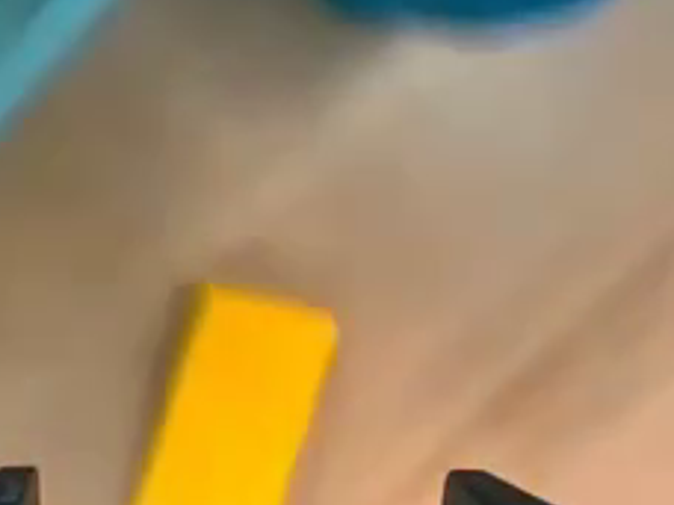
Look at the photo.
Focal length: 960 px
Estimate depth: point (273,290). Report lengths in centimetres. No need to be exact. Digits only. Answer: 20
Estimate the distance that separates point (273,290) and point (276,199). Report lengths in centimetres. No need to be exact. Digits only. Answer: 2
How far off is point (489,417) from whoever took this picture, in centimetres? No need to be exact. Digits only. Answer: 22
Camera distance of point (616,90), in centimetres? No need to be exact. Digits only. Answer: 22
